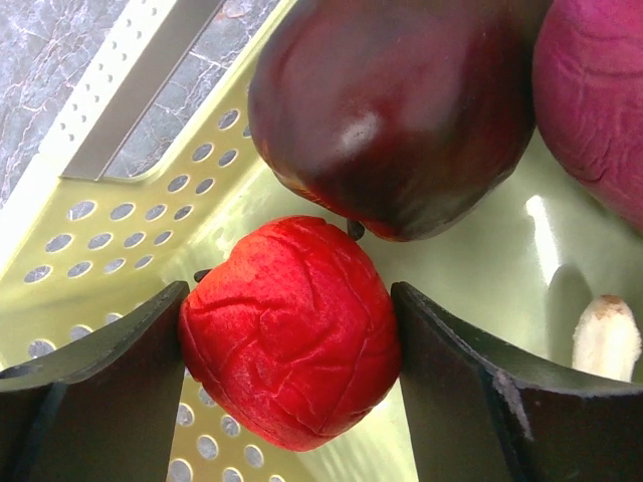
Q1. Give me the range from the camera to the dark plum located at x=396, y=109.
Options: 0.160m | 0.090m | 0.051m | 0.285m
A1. 0.090m

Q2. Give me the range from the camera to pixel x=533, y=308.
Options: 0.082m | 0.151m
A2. 0.151m

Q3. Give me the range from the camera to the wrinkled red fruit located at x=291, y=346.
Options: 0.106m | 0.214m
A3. 0.106m

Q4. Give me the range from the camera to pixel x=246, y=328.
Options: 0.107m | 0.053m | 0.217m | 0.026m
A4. 0.107m

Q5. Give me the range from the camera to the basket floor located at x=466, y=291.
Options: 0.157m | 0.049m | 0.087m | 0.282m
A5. 0.157m

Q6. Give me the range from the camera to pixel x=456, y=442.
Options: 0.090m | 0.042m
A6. 0.090m

